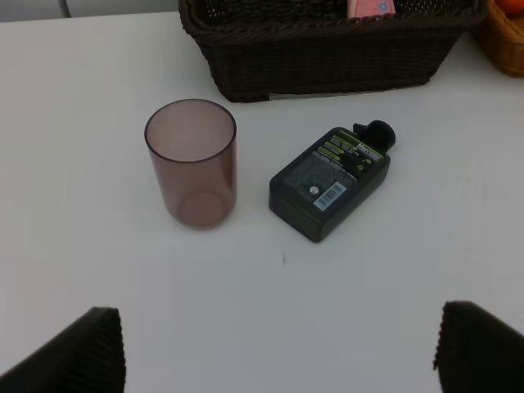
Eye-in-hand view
Does forward motion of 20 inches put the gripper's fingertips on the near side of the point level with the dark basket seen at (327, 58)? no
Would the dark-green bottle need to move right or left in this photo to end up aligned with the gripper? left
Is it necessary for the dark basket seen at (327, 58) to move right to become aligned with the motionless gripper? no
In the image, should the dark-green bottle move up or down to reach the dark basket seen at (327, 58)? up
